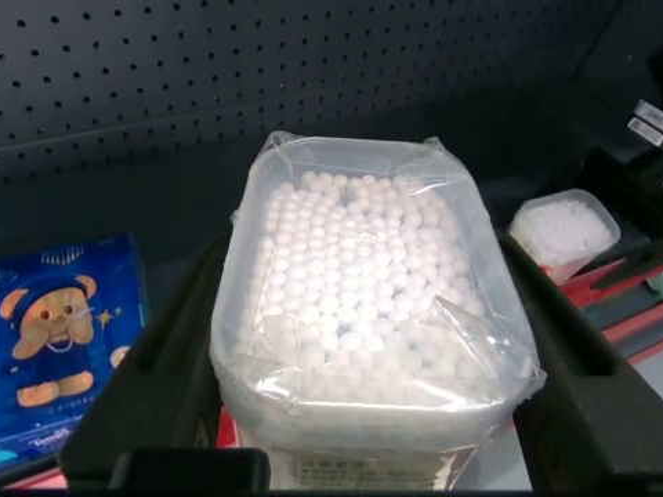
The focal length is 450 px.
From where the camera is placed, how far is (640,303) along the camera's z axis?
0.51 m

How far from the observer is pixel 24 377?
29.0cm

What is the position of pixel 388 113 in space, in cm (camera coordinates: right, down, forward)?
(7.5, -17.5, 59.6)

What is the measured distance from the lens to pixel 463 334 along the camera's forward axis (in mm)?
94

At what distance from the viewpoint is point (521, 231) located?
1.345ft

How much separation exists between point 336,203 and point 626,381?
0.245 feet

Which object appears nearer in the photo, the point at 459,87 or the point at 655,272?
the point at 655,272

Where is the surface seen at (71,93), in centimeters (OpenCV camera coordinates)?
(-24.4, -14.6, 42.3)

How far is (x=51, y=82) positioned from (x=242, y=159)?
193 millimetres

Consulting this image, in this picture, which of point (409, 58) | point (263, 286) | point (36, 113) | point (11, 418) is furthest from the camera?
point (409, 58)

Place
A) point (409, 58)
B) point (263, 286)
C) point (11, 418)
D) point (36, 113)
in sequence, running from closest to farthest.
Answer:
point (263, 286) → point (11, 418) → point (36, 113) → point (409, 58)

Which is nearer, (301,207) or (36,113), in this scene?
(301,207)

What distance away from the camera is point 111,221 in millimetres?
444

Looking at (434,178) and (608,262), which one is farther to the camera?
(608,262)

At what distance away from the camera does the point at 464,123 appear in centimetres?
60.5

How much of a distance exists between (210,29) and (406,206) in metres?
0.39

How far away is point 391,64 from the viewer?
0.55m

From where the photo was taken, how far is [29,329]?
310 millimetres

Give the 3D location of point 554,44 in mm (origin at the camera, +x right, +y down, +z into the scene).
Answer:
(306, -280, 632)

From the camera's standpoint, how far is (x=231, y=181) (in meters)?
0.49

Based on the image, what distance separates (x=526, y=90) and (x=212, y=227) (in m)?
0.50

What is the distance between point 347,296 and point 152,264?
1.179ft

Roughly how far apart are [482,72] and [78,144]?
0.51 meters
